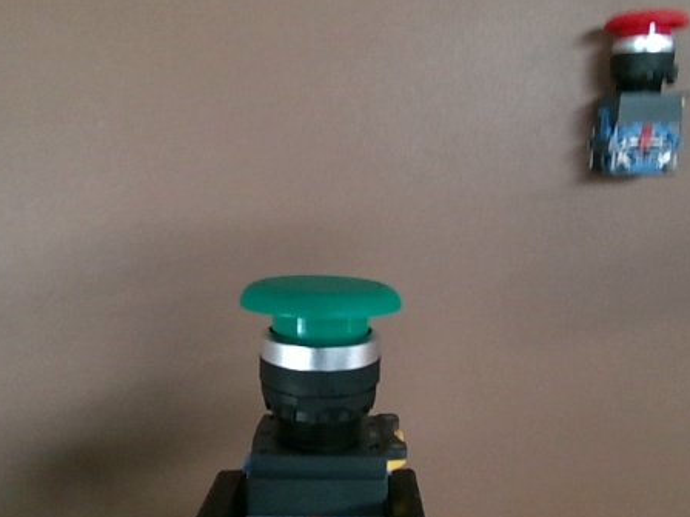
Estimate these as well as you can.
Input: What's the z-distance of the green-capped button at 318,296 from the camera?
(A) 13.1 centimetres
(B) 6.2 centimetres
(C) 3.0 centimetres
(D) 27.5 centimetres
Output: A
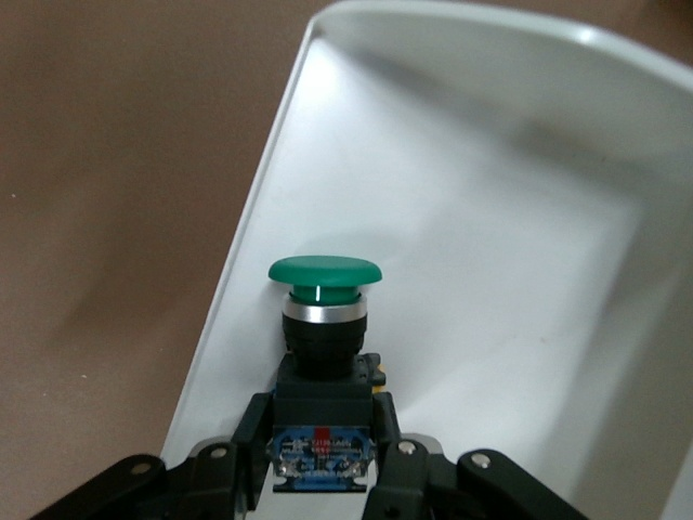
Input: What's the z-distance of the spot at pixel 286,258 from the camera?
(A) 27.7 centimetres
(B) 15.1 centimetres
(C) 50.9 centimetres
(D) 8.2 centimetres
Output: B
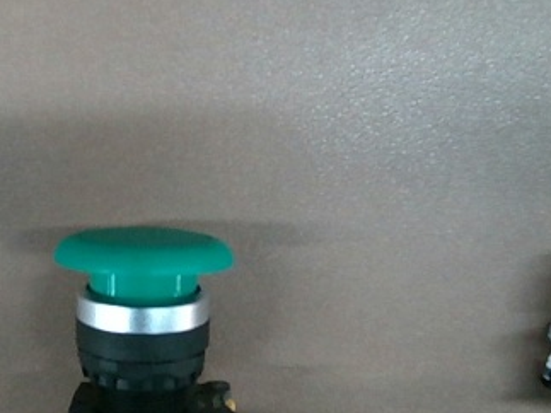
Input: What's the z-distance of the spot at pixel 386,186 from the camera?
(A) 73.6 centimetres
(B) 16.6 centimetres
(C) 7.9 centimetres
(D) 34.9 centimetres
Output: B
